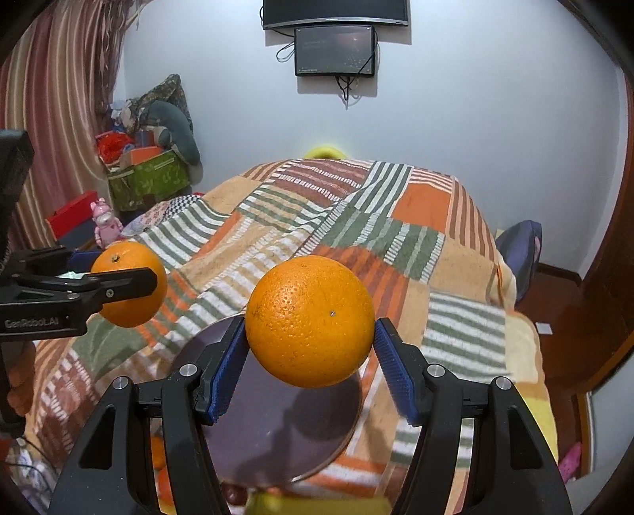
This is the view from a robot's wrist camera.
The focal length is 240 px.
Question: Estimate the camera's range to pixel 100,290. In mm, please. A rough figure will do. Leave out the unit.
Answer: 97

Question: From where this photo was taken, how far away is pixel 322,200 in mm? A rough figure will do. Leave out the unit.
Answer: 506

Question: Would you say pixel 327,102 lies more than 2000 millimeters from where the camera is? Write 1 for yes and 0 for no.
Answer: 0

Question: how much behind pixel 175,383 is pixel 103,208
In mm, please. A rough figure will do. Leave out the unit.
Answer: 629

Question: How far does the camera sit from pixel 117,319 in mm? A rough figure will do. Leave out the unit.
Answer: 129

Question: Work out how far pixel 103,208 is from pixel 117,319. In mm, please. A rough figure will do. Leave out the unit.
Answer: 920

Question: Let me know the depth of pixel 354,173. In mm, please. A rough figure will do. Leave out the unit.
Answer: 570

